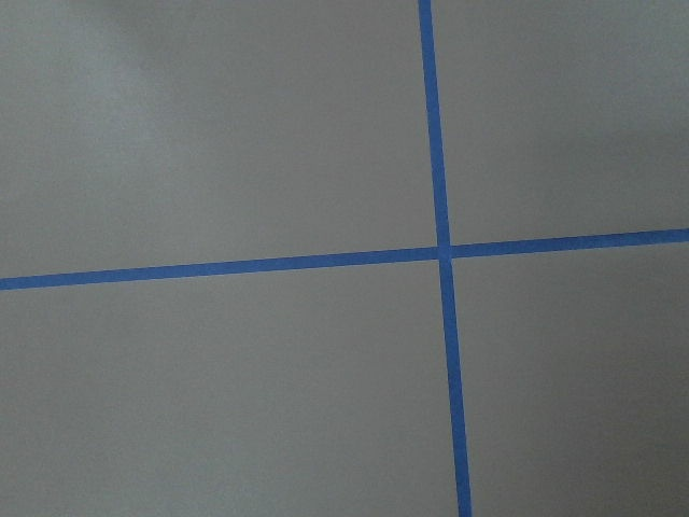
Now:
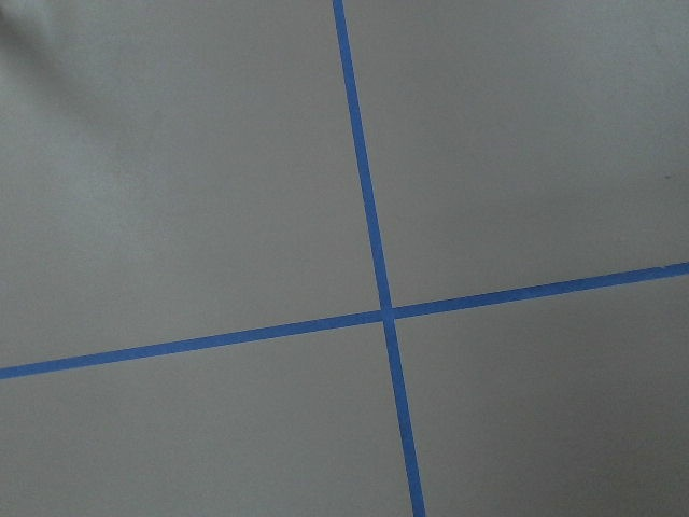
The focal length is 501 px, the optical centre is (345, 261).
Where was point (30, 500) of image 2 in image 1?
[41, 419]
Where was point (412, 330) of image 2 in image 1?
[472, 271]
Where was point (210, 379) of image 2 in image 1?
[241, 308]
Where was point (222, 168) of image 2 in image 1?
[267, 71]
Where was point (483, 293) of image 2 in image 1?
[556, 237]
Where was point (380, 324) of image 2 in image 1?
[435, 263]
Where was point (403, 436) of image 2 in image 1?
[450, 386]
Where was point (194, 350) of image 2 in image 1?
[225, 275]
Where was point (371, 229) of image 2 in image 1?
[434, 155]
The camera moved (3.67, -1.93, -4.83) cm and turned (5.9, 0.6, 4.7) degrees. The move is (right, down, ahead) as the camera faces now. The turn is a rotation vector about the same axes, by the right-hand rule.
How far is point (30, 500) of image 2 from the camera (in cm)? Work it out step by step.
Match in image 1: (41, 419)
Lens distortion: small
Corrected for the turn = (41, 419) rotated by (-5.9, -0.6, -4.7) degrees = (38, 505)
Parallax in x = 38 − 30 = 8 px, too small to triangulate
Depth by eye ≈ 44.5 cm
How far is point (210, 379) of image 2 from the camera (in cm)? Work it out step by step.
Match in image 1: (241, 308)
Lens distortion: small
Corrected for the turn = (241, 308) rotated by (-5.9, -0.6, -4.7) degrees = (240, 370)
Parallax in x = 240 − 210 = 30 px
Pixels from centre = 240 − 345 = -105 px
Depth = (focal length × move right − pixels from centre × move ahead) / parallax = (501 × 3.67 − (-105) × (-4.83)) / 30 = (1838.67 − 507.15) / 30 = 1331.52 / 30 = 44.4 cm
